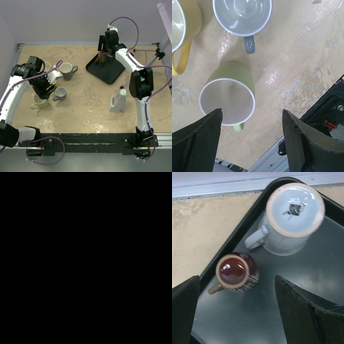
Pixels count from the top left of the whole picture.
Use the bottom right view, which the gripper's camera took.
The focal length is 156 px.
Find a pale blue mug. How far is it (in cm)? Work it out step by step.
Position in the image: (295, 209)
Edge pixels: (265, 209), (310, 235)
Size in pixels = sqrt((310 - 265)^2 + (235 - 209)^2) = 52 px
Real size: about 5.9 cm
Depth = focal length * real size / size in pixels = 156 * 5.9 / 52 = 17.7 cm
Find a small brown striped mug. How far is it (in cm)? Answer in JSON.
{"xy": [237, 271], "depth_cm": 19.2}
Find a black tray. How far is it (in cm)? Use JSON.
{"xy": [334, 265], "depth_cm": 25.9}
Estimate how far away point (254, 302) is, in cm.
27.2
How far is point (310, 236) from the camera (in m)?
0.268
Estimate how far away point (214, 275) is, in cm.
28.3
